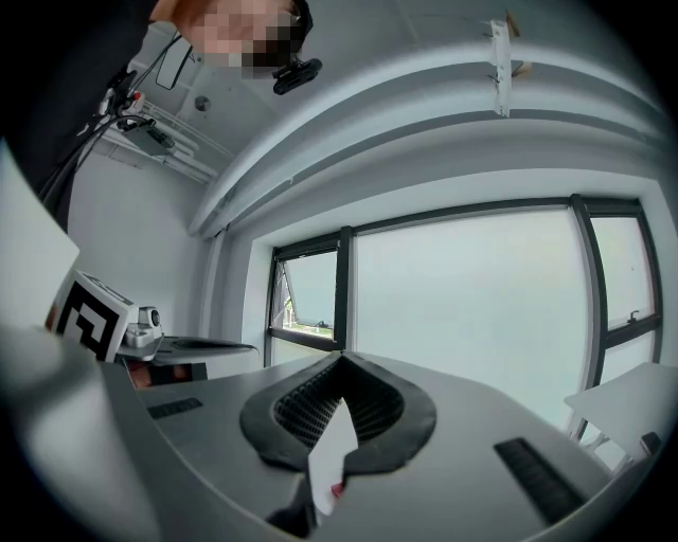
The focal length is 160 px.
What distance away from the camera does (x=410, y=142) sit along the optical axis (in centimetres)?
66.2

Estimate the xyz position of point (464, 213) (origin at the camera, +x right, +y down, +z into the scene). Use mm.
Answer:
(724, -338, 774)

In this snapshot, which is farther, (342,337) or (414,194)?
(342,337)

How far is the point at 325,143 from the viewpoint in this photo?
0.669m

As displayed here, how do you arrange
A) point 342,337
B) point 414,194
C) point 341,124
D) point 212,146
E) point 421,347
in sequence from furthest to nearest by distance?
point 212,146 → point 342,337 → point 421,347 → point 414,194 → point 341,124

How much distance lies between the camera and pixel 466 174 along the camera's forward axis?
54.6 cm

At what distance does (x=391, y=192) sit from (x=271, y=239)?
1127 millimetres

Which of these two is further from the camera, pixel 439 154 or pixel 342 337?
pixel 342 337

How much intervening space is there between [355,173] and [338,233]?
46.6 centimetres

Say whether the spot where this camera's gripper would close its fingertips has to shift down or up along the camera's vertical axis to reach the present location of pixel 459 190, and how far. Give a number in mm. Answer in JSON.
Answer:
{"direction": "up", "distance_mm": 464}

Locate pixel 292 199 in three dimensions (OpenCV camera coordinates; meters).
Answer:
(-0.382, -0.566, 1.180)

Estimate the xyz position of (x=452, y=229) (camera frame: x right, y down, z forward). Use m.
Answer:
(0.675, -0.252, 0.838)

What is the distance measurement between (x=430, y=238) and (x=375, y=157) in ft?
1.920

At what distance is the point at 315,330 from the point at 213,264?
4.579 feet

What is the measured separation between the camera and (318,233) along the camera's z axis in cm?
128.3

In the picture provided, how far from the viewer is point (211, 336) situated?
5.164 feet

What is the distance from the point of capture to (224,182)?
89.1cm

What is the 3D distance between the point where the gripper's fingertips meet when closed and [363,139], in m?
0.872

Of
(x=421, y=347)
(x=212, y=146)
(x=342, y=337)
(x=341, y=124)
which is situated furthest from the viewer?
(x=212, y=146)

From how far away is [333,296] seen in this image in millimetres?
1359

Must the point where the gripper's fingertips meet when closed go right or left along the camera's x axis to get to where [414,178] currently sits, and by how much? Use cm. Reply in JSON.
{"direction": "right", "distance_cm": 36.7}

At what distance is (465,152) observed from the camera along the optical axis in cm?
54.9

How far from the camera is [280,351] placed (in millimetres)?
1430

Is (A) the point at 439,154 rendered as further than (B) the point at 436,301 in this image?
No

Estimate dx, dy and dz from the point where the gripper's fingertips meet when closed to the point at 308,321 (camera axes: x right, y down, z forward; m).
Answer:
(-0.319, 0.459, 1.455)

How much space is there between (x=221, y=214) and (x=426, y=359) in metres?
2.028

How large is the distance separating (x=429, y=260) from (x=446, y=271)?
118 millimetres
